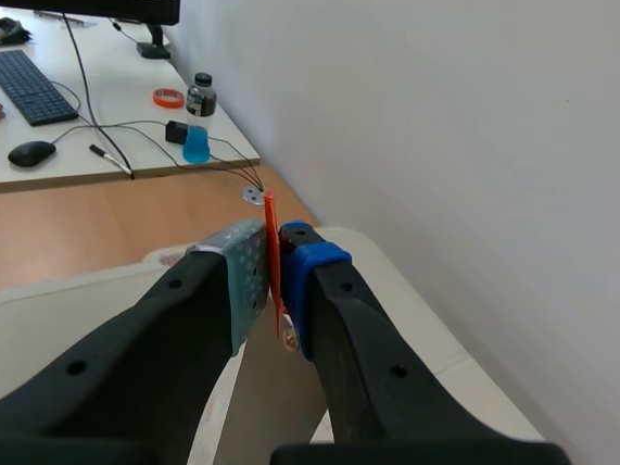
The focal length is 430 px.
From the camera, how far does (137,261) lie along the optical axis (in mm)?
817

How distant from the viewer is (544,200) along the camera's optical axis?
22.78 inches

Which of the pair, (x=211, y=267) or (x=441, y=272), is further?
(x=441, y=272)

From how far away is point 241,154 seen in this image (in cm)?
115.7

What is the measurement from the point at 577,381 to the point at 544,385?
0.173 ft

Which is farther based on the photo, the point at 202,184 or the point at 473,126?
the point at 202,184

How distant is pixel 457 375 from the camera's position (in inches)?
21.09

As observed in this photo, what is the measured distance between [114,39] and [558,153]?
1515mm

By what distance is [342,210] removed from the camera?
3.126 ft

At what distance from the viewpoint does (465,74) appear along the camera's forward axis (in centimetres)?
63.4

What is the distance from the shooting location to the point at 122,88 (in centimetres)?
126.2

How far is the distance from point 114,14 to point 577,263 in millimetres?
1263

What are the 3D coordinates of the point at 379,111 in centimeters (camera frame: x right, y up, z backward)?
(13.1, 22.8, -79.6)

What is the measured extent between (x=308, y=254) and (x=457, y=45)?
64.3 centimetres

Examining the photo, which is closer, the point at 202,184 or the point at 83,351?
the point at 83,351

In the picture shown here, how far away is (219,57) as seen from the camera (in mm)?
1283

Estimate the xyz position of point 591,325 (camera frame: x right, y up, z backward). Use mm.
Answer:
(377, -125, -560)

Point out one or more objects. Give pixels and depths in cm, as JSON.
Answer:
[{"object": "slim orange handle", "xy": [270, 241], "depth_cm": 12.4}]
